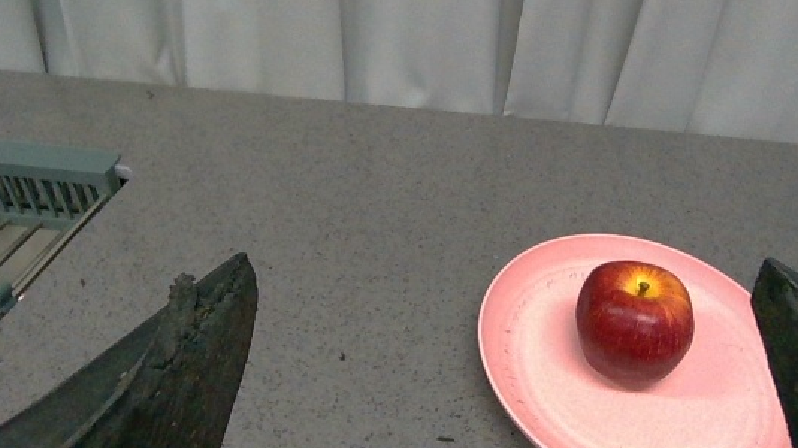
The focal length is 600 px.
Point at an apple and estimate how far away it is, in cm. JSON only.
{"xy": [635, 320], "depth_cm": 37.8}
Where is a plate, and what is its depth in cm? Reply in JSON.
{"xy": [670, 444], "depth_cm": 37.7}
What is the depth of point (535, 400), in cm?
39.7
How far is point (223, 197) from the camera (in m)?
0.576
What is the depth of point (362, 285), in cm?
48.6
